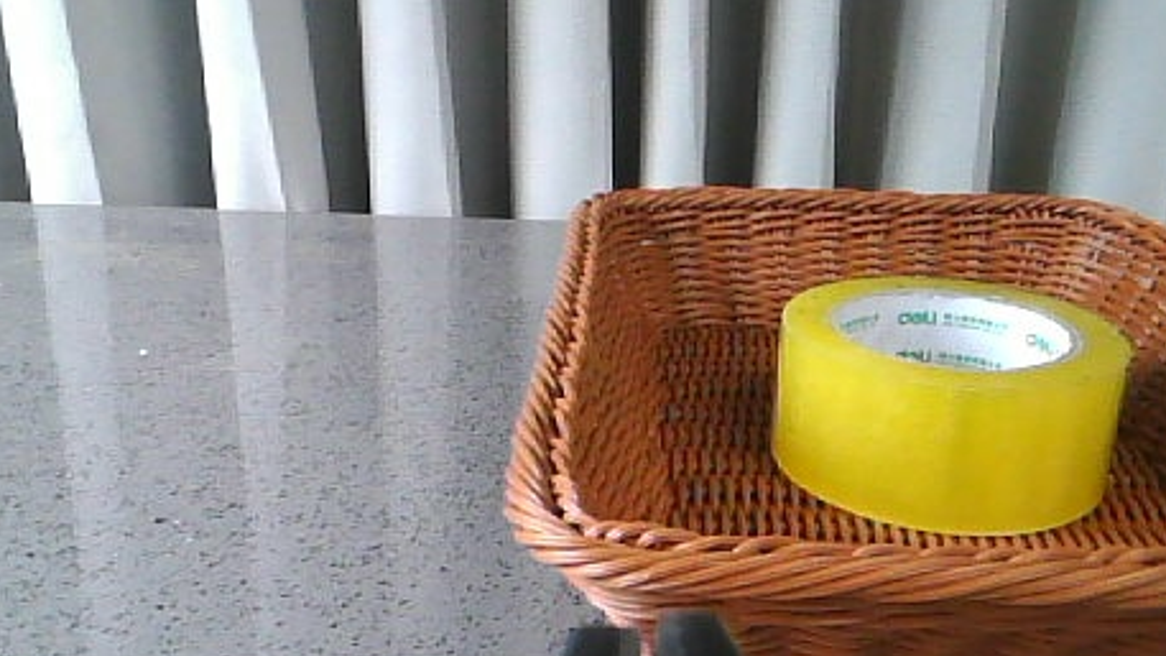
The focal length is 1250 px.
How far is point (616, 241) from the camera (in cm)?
53.5
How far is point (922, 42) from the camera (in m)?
0.74
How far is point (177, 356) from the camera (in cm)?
53.5
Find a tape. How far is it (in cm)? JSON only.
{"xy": [942, 404], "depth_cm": 36.5}
